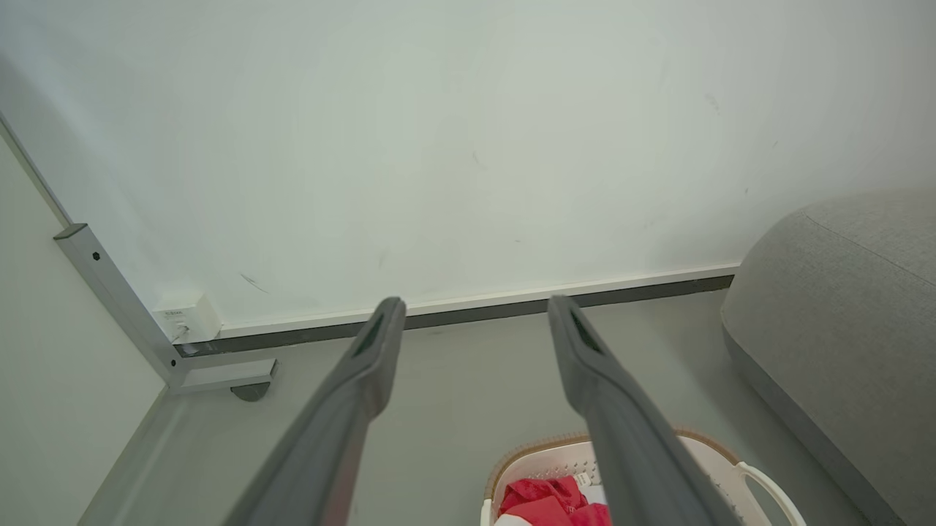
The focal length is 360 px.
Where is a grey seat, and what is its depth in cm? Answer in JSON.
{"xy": [830, 304], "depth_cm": 43.0}
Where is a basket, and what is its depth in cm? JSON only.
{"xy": [557, 457], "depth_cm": 43.3}
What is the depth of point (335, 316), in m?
0.78
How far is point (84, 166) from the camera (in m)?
0.56
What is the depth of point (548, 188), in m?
0.68
